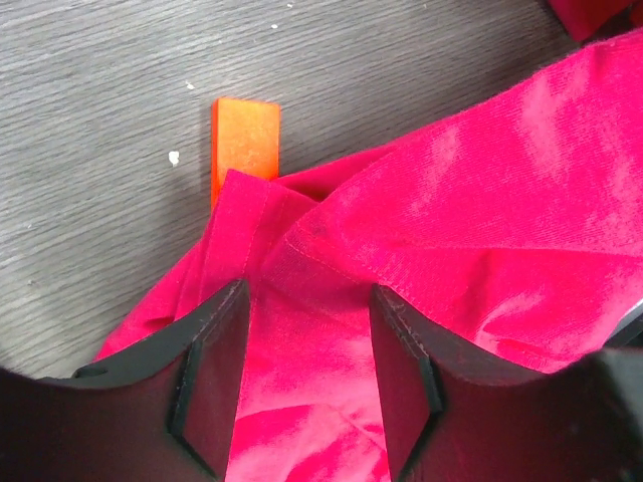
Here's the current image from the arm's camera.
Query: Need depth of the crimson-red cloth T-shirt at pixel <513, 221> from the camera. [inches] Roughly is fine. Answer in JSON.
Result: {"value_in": 5}
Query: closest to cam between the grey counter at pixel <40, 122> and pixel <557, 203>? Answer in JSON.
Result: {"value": "pixel <557, 203>"}
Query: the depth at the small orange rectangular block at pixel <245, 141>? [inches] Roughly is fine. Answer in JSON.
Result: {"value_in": 7}
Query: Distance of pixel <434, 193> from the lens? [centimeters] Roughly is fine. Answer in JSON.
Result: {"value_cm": 13}
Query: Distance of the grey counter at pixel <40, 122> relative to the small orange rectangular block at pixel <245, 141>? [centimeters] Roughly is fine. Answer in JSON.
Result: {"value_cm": 7}
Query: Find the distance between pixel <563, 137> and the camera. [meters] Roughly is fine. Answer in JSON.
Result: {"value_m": 0.13}
